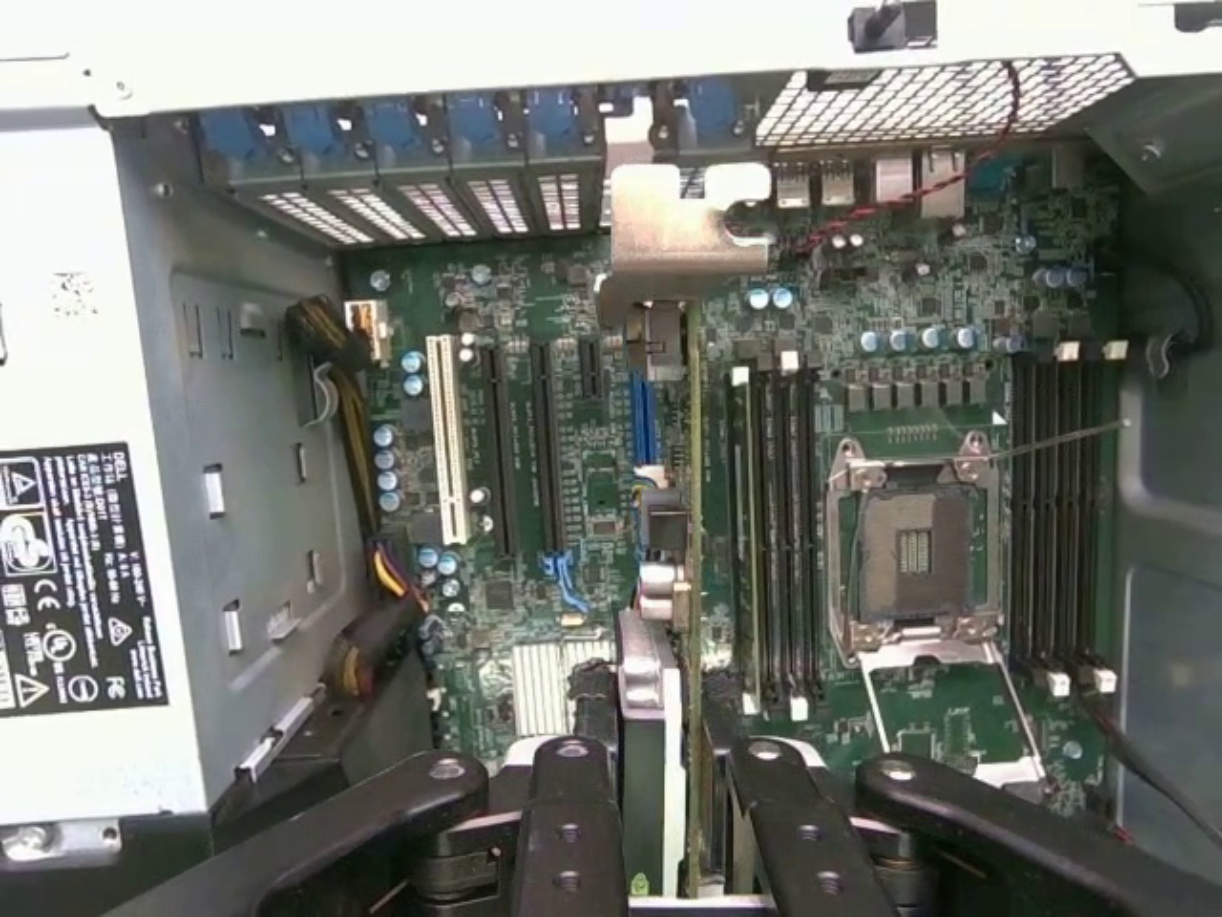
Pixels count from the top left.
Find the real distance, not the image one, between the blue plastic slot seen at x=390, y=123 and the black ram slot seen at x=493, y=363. Around 12.8 cm.
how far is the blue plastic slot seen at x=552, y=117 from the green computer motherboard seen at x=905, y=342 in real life Approximately 18.9 cm.
